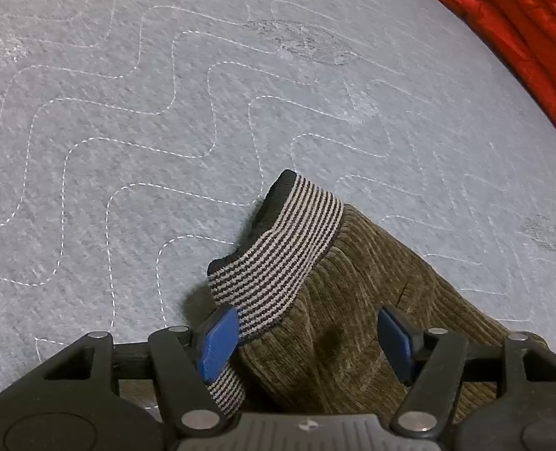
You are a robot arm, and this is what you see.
1. The spot at pixel (279, 153) and the spot at pixel (86, 140): which of them is farther from the lens? Answer in a sentence.
The spot at pixel (279, 153), it's more distant.
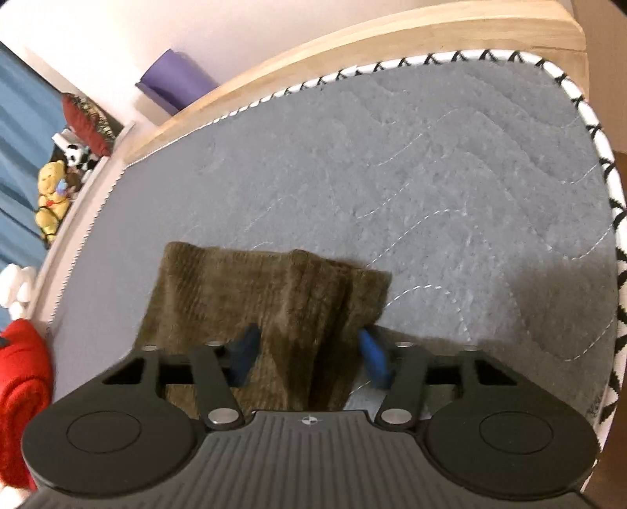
2. The spot at pixel (105, 303) and the spot at pixel (243, 20): which of them is farther from the lens? Answer in a sentence.
The spot at pixel (243, 20), it's more distant.
